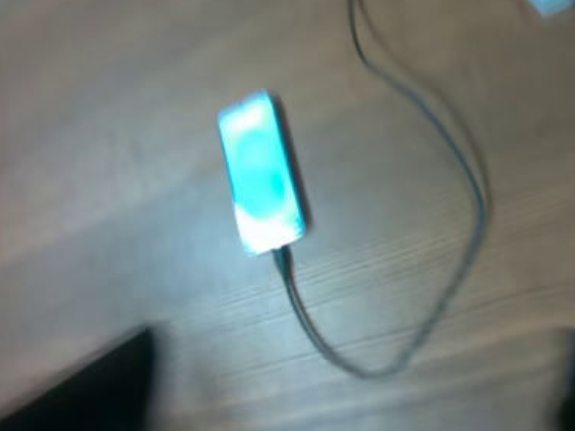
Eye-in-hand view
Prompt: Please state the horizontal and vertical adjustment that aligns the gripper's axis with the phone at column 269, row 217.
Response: left: 0.091 m and down: 0.170 m

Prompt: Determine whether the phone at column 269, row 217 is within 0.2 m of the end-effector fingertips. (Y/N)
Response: N

